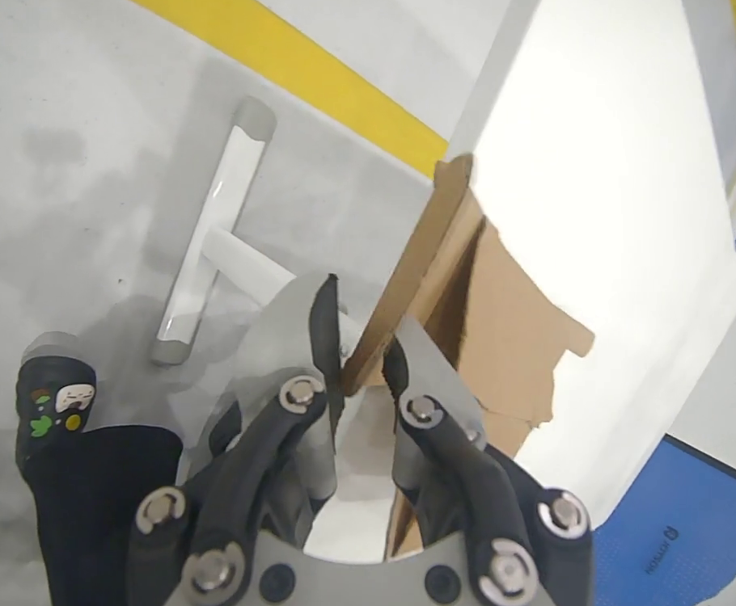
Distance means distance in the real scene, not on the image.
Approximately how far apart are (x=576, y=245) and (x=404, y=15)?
2.506 ft

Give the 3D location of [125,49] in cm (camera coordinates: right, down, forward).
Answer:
(-35.0, -36.7, 54.1)

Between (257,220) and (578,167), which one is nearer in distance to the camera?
(578,167)

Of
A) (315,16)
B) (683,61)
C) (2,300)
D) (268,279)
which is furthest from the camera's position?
(315,16)

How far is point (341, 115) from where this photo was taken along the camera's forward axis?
771mm

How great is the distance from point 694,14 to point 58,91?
2.233m

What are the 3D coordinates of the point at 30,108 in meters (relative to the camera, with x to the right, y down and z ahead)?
(-0.460, -0.266, 0.500)

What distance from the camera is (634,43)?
196 mm

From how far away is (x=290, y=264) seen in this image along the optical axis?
81.4 cm

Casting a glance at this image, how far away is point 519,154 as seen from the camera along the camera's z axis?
17.6cm

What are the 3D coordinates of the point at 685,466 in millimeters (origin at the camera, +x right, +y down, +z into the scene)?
(2230, 1147, 2589)

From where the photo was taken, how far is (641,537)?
265.9 centimetres

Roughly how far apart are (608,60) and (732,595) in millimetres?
987

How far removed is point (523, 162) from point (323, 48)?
0.679 metres

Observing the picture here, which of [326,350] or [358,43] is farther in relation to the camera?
[358,43]

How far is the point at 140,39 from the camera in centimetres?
54.8

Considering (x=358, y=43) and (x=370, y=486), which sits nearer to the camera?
(x=370, y=486)

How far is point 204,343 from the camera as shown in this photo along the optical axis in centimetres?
75.8

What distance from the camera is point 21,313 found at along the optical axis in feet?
1.868

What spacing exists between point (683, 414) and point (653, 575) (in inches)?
45.50

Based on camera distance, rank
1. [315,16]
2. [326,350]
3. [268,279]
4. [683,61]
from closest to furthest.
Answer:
1. [326,350]
2. [683,61]
3. [268,279]
4. [315,16]

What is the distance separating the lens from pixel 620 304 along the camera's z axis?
13.12 inches

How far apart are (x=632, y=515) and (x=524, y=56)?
3613mm
